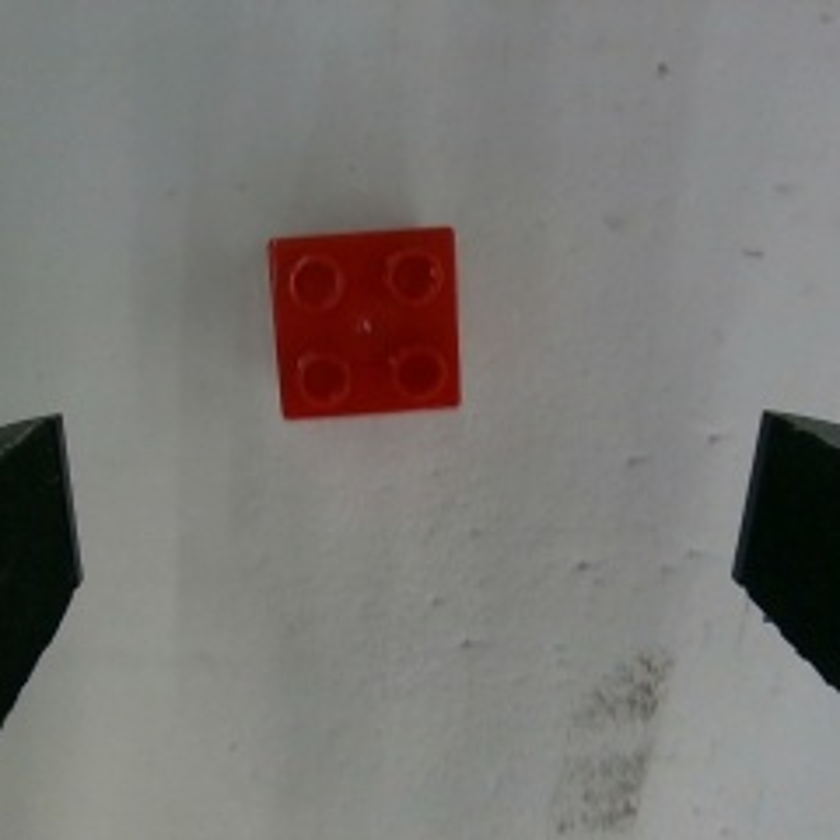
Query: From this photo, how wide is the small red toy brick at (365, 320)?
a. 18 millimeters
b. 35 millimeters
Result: b.
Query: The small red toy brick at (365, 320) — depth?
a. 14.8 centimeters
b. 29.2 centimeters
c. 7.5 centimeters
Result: a.
